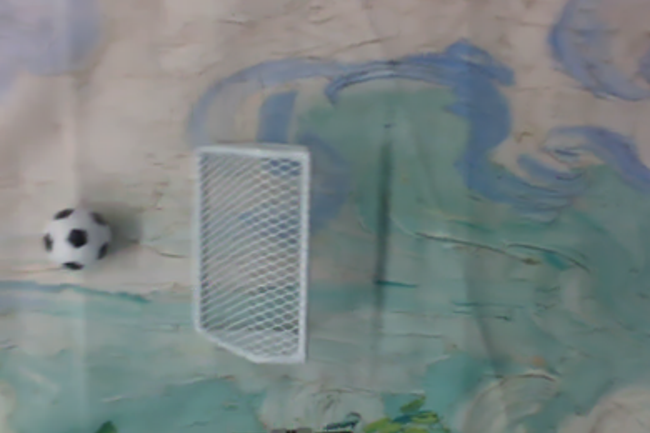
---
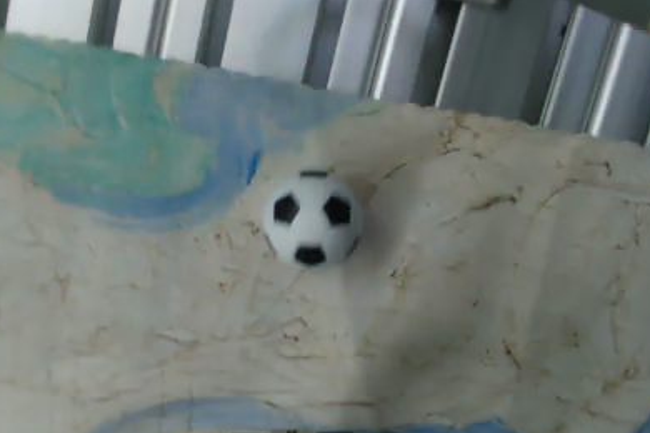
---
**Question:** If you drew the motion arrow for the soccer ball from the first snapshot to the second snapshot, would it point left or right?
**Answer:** right

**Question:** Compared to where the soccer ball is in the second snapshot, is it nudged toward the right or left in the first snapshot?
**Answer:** left

